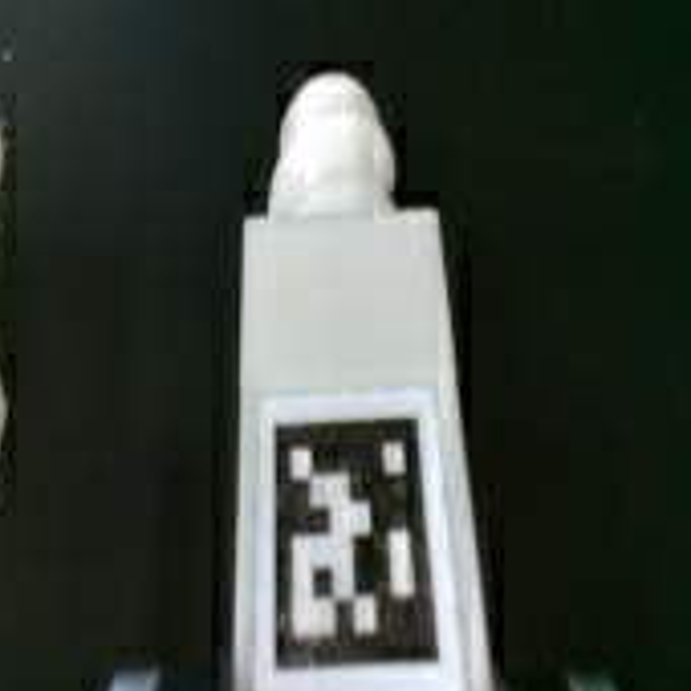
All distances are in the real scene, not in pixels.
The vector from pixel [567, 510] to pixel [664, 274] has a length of 1.7 inches.
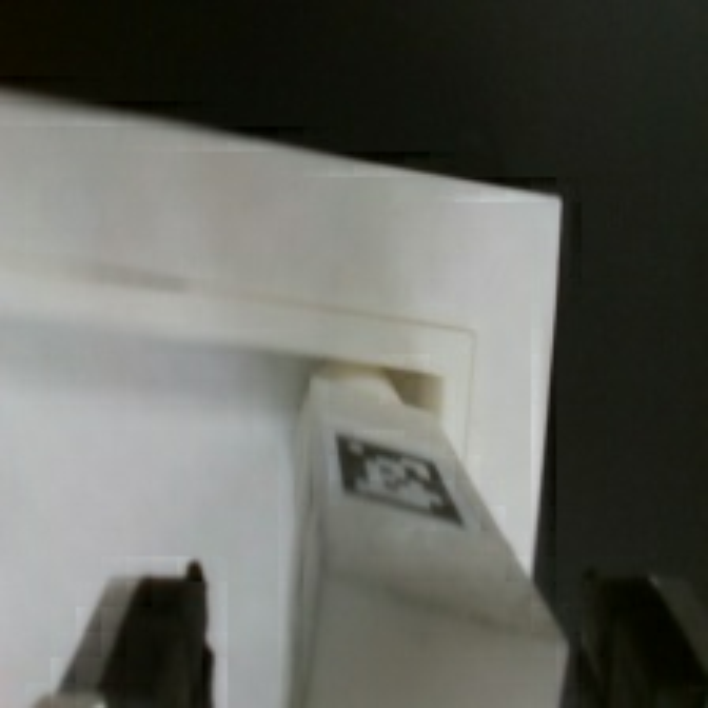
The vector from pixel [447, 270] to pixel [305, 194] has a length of 1.4 inches.
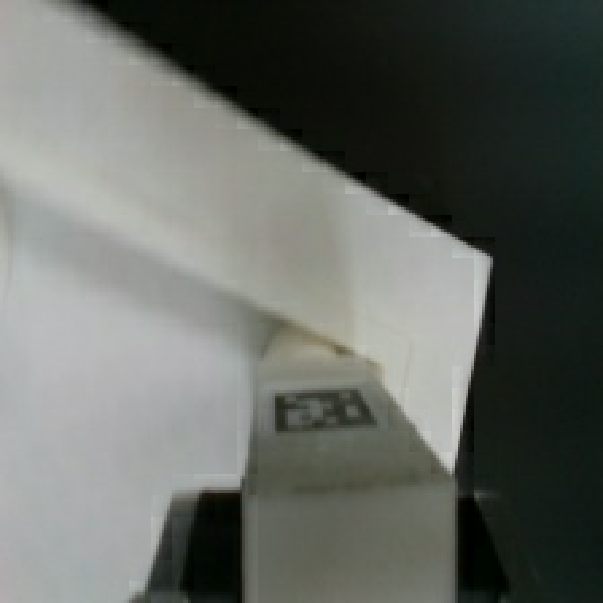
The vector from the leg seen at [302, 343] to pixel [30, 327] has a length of 3.5 inches.
